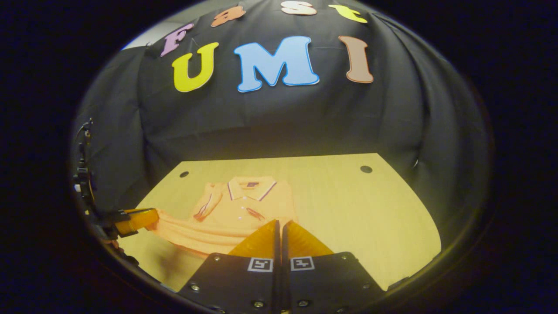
Looking at this photo, is pixel <170, 170> farther from the camera than pixel <202, 114>? Write 1 for yes and 0 for no.
1

Is pixel <356, 184> or pixel <349, 154> the nearer one?
Pixel <356, 184> is the nearer one.

dist pixel <392, 110> to pixel <243, 164>?
78 cm

